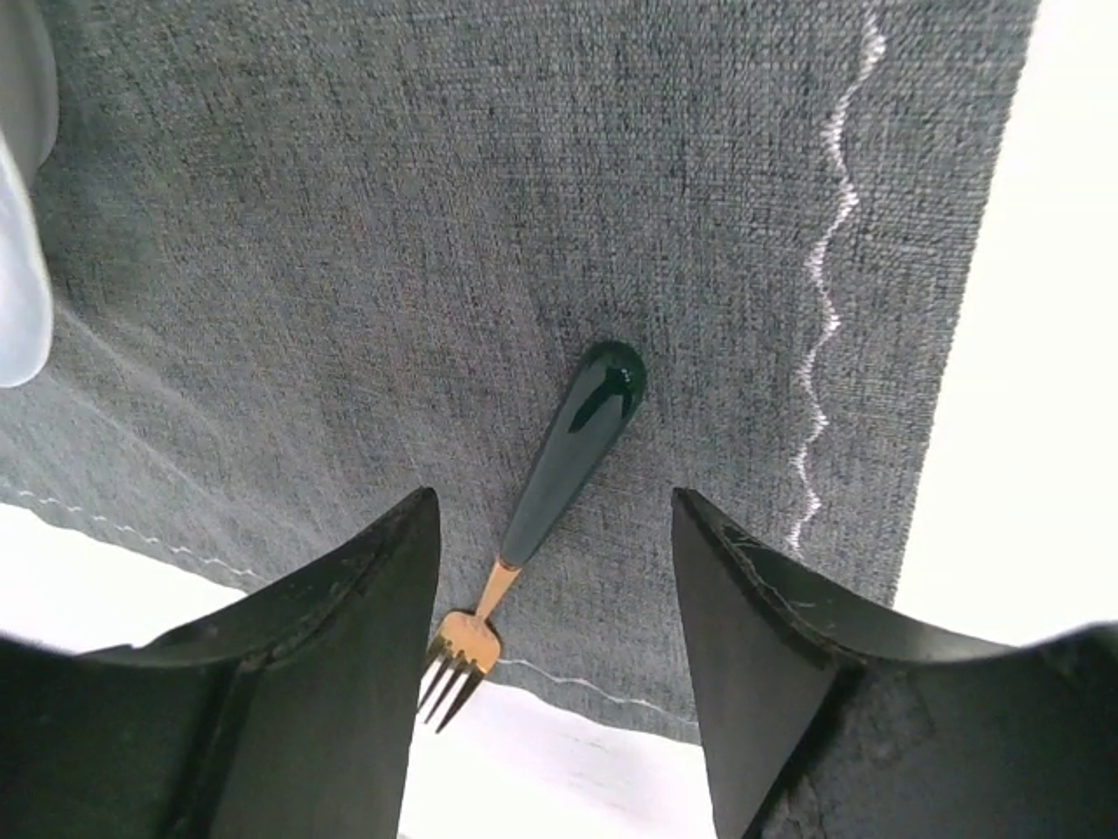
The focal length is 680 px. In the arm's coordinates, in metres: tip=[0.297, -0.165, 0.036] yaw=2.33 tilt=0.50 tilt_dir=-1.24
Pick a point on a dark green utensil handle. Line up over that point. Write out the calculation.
Dark green utensil handle: at (603, 397)
Where the gripper would land: (580, 466)
Offset right in the image ~ 0.005 m
Offset up in the image ~ 0.021 m
Image right, in the arm's axes = (cos(yaw), sin(yaw)) = (cos(2.33), sin(2.33)) = (-0.688, 0.725)
Image up, in the arm's axes = (-sin(yaw), cos(yaw)) = (-0.725, -0.688)
Move = offset right * image right + offset up * image up = 0.005 * (-0.688, 0.725) + 0.021 * (-0.725, -0.688) = (-0.019, -0.011) m
Target = tip + move = (0.297, -0.165) + (-0.019, -0.011) = (0.278, -0.176) m
Length of the move = sqrt((-0.019)**2 + (-0.011)**2) = 0.022 m
Lined up before the move (within 0.02 m)? 0.022 >= 0.02, so no
